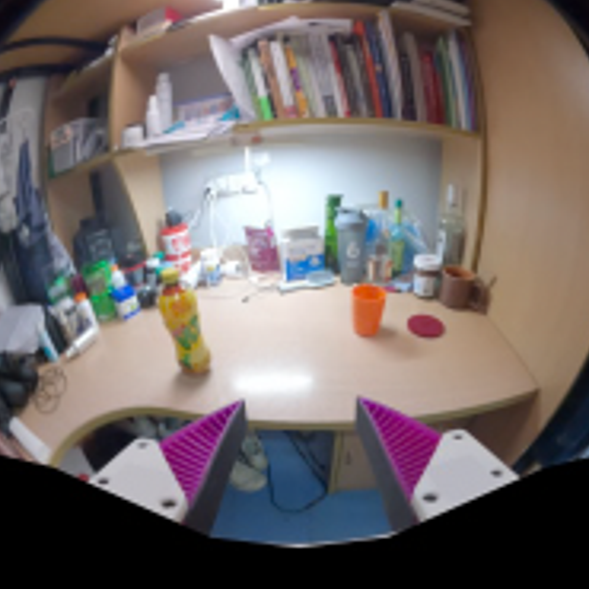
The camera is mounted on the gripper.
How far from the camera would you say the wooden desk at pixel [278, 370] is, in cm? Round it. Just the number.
51
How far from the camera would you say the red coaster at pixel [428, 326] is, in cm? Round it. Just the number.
60
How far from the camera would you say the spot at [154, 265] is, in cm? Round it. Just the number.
79
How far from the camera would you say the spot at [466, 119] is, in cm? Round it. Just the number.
49
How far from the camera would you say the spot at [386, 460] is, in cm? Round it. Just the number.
9
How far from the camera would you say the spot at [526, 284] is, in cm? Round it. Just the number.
45
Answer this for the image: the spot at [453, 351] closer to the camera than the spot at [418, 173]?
Yes
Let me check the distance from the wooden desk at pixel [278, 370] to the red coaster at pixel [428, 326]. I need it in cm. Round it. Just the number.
36
